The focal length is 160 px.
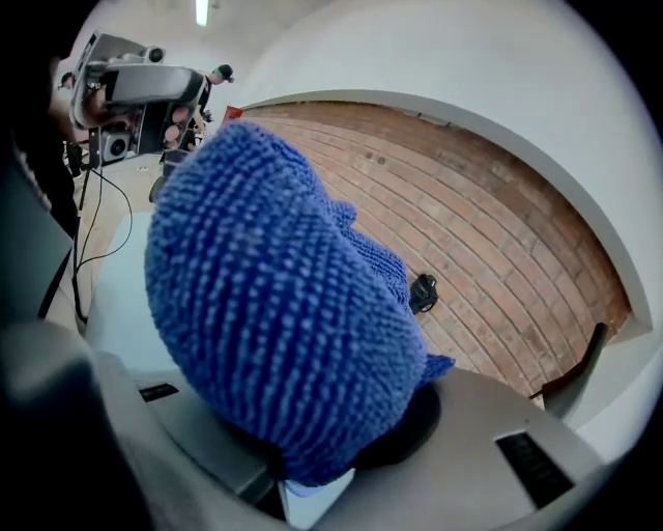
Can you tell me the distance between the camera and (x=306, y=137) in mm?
875

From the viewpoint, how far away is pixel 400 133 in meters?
0.484

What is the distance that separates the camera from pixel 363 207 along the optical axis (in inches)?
24.97

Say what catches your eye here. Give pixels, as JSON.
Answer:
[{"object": "cloth", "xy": [280, 311]}]

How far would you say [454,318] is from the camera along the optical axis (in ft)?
1.374

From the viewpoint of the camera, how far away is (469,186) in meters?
0.359

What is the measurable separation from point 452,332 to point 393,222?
440 millimetres

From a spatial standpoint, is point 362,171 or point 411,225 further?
point 362,171

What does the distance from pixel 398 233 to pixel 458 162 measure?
0.322 m

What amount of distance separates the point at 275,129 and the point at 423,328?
189.3 centimetres

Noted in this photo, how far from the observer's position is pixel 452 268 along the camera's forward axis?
42.2cm

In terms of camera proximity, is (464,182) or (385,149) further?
(385,149)

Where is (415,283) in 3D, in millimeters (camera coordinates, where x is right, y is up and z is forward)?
(256, -60, 441)

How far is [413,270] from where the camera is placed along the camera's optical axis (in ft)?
1.668

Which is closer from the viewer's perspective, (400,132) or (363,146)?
(400,132)

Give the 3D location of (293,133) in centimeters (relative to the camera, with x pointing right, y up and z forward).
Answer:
(-29.1, 99.9, 97.4)

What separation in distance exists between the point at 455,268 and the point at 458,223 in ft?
0.457

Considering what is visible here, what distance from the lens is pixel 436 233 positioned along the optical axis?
17.66 inches
